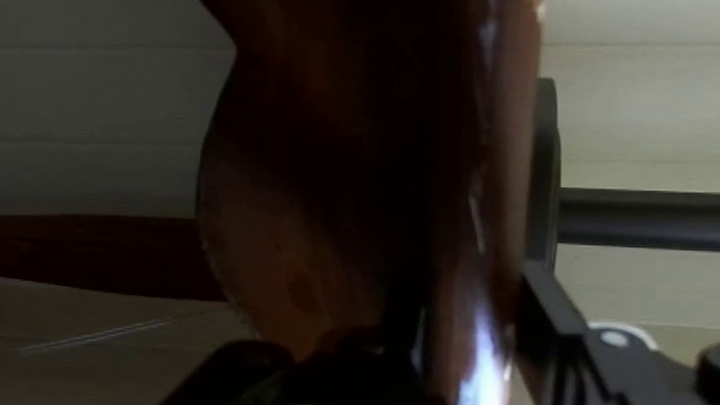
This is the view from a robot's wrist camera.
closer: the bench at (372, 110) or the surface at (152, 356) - the bench at (372, 110)
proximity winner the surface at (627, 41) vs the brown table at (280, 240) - the brown table at (280, 240)
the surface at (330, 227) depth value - 15.9 cm
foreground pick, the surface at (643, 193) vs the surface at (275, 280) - the surface at (275, 280)
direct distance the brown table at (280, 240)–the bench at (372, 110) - 4.2 cm
